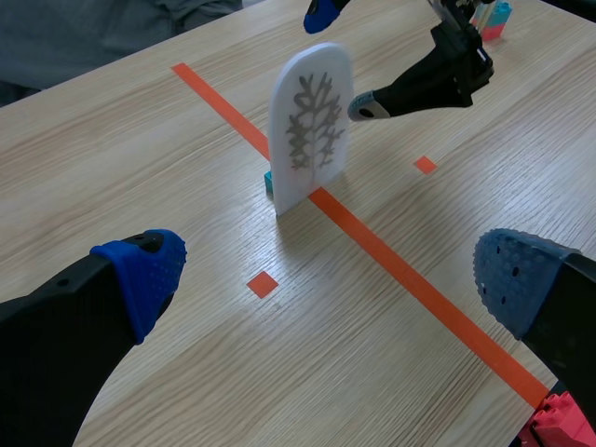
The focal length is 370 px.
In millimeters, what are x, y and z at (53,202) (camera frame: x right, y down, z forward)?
(-251, -29, 367)

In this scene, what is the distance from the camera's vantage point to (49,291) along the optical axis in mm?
68

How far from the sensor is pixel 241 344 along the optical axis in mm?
290

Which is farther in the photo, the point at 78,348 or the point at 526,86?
the point at 526,86

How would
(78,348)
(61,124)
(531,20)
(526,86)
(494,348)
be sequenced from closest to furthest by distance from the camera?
(78,348) < (494,348) < (61,124) < (526,86) < (531,20)

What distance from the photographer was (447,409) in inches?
10.42

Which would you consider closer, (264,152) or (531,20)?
(264,152)

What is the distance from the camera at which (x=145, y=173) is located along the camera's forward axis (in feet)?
1.266

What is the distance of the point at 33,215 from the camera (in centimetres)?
35.8

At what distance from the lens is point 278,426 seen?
0.850 feet

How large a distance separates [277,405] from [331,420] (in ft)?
0.132

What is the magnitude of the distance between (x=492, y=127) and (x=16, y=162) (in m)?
0.539

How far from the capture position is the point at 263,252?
0.335m

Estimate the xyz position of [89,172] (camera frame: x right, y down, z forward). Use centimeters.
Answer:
(-22.6, -6.3, 38.7)

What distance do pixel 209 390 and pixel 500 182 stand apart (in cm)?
34.2

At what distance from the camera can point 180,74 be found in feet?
1.564

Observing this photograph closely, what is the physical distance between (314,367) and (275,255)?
0.103m

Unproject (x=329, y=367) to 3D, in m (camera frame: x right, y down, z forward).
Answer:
(0.021, 0.105, 0.281)

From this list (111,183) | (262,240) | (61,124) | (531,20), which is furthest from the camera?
(531,20)

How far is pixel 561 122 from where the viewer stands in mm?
430

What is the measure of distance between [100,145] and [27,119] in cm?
11.0

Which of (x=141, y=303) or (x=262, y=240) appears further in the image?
(x=262, y=240)

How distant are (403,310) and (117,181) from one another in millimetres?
311
